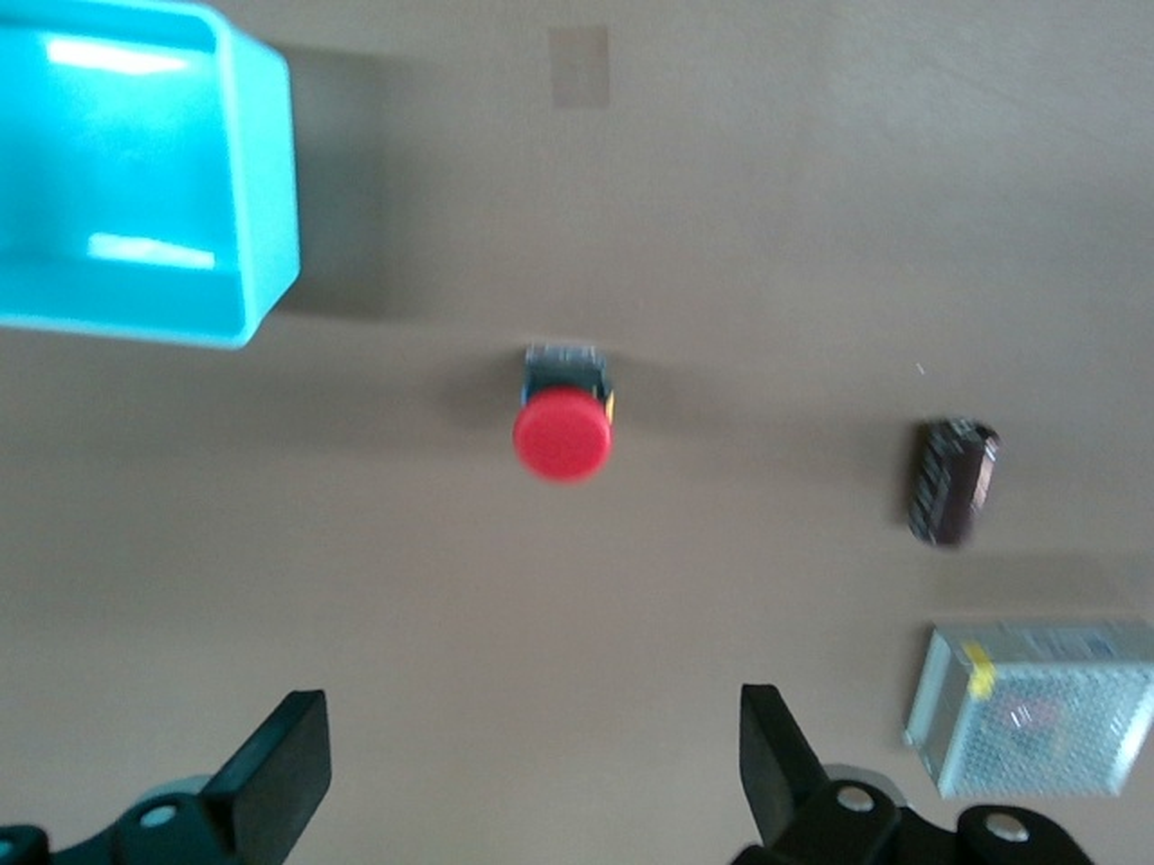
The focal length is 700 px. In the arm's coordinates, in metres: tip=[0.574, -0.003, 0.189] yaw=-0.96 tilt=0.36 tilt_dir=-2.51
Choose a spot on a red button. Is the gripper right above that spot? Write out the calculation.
Red button: pixel (563, 433)
Where the gripper would land: (552, 453)
Gap right in the image ≈ 0.004 m
Gap up in the image ≈ 0.009 m
Image right, in the arm's axes = (cos(yaw), sin(yaw)) = (cos(-0.96), sin(-0.96)) = (0.574, -0.819)
Image up, in the arm's axes = (-sin(yaw), cos(yaw)) = (0.819, 0.574)
Move = gap right × image right + gap up × image up = 0.004 × (0.574, -0.819) + 0.009 × (0.819, 0.574) = (0.010, 0.002) m
Target = tip + move = (0.574, -0.003) + (0.010, 0.002) = (0.584, -0.001) m
Length of the move = √(0.010² + 0.002²) = 0.010 m
Lined up (within 0.02 m)? 0.010 < 0.02, so yes
